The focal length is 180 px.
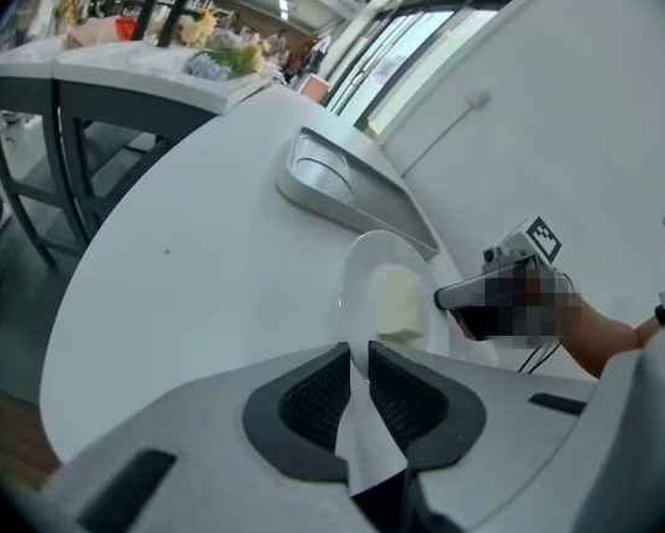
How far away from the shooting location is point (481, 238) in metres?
0.522

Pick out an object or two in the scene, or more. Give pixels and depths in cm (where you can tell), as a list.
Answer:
- plate (366, 268)
- tray (349, 183): 28.9 cm
- food (396, 303)

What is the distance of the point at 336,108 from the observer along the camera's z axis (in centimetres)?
218.3

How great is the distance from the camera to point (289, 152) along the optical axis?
21.2 cm

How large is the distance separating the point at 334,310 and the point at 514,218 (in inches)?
26.45

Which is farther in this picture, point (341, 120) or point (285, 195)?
point (341, 120)

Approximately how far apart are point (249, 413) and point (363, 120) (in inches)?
88.01

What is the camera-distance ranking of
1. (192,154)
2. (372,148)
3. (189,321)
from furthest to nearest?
(372,148) > (192,154) > (189,321)

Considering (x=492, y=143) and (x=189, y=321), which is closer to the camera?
(x=189, y=321)

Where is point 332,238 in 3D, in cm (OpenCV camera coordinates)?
(0.0, -3.4, 22.0)

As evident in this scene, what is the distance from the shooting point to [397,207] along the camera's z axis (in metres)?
0.370

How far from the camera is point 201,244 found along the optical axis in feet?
0.430

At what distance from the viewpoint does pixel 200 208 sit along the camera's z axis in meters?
0.143

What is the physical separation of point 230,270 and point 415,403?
0.144 m

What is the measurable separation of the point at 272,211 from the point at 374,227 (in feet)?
0.442

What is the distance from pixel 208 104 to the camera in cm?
20.7

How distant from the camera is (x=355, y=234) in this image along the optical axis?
0.812 ft

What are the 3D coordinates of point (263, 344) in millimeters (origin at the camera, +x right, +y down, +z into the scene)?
(-48, 54, 122)
